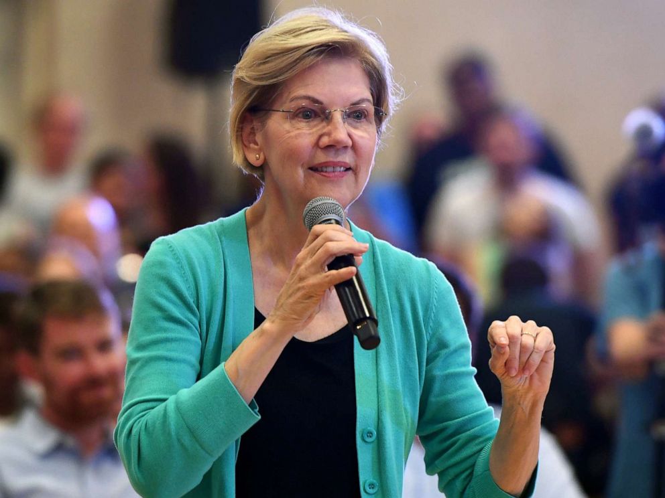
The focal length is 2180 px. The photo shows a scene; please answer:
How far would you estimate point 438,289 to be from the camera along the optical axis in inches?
164

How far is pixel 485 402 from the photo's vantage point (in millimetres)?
4148

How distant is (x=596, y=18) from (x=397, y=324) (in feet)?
40.7

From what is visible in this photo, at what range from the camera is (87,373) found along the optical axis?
6559mm

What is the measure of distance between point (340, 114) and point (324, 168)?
99mm

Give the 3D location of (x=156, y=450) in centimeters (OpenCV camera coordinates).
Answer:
(-28, 32, 349)

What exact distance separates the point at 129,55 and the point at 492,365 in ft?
44.9

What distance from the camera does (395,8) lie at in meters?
16.9

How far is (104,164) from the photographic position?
1308 centimetres

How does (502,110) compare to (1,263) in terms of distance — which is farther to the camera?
(502,110)

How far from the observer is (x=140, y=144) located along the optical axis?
1636cm

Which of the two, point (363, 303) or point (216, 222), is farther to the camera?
point (216, 222)

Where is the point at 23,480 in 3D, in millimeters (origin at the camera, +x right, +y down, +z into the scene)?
(-915, 687, 6461)

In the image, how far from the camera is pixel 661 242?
7.73 meters

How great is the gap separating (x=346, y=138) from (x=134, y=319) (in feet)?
1.60

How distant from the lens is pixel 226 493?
3.69 metres

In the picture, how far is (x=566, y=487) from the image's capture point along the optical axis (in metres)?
6.61

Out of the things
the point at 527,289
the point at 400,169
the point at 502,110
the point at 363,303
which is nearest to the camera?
the point at 363,303

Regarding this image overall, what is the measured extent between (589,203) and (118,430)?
11.2 m

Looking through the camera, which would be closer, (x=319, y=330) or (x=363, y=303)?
(x=363, y=303)

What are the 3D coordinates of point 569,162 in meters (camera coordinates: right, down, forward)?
(1.56, -0.57, 14.34)

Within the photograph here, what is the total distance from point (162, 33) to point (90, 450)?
1009 centimetres

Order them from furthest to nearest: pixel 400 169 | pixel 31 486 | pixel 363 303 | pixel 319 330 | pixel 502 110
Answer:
pixel 400 169
pixel 502 110
pixel 31 486
pixel 319 330
pixel 363 303
